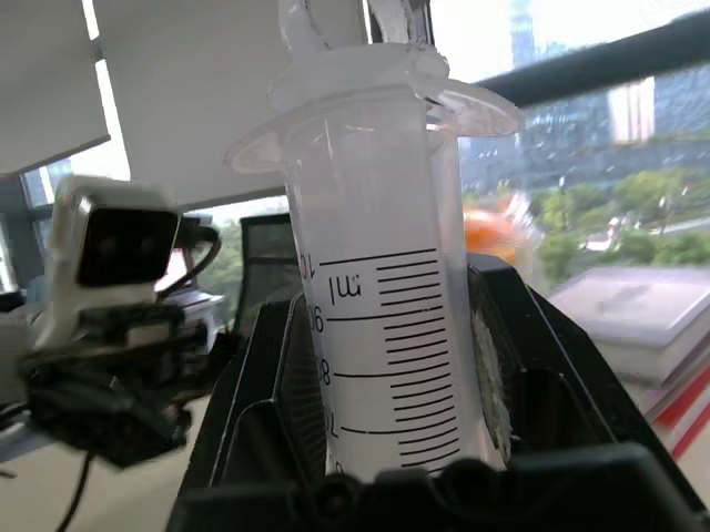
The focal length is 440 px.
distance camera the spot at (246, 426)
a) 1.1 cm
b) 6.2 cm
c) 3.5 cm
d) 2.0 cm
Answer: b
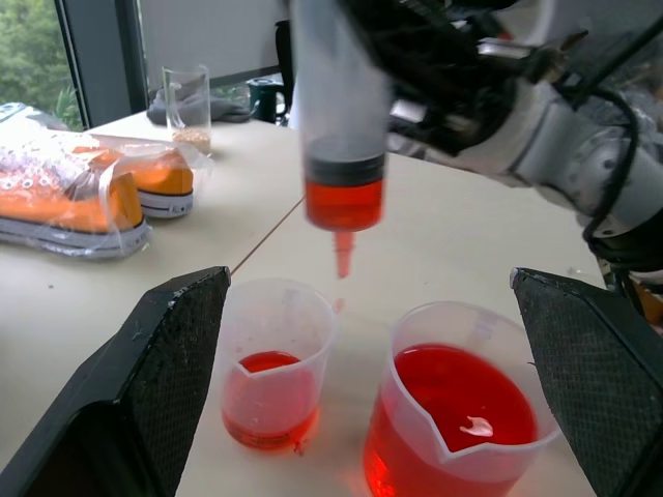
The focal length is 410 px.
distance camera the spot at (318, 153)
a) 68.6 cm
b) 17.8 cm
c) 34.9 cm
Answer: b
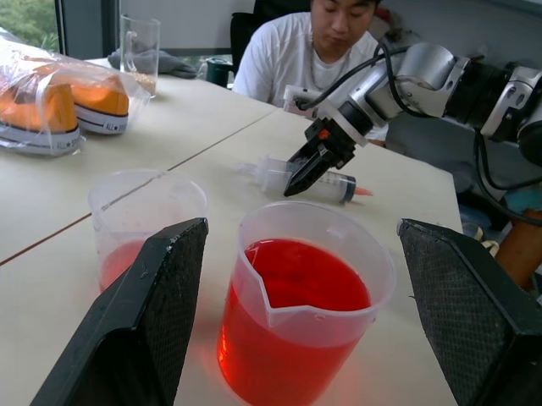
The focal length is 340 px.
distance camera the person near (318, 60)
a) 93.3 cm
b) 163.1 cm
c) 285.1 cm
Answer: a
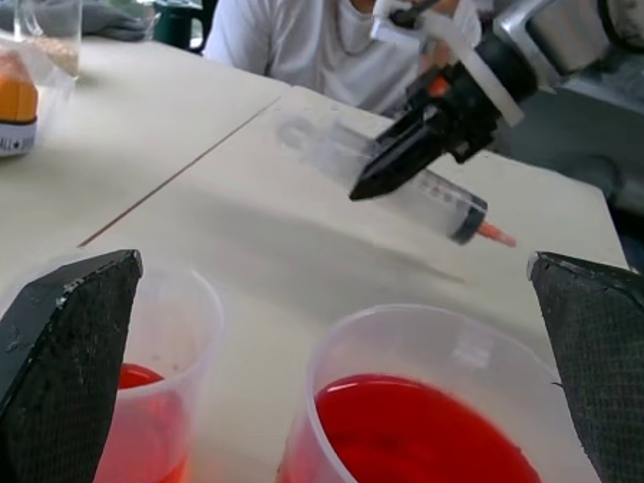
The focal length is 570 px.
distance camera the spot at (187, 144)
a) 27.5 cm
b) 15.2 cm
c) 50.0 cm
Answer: c
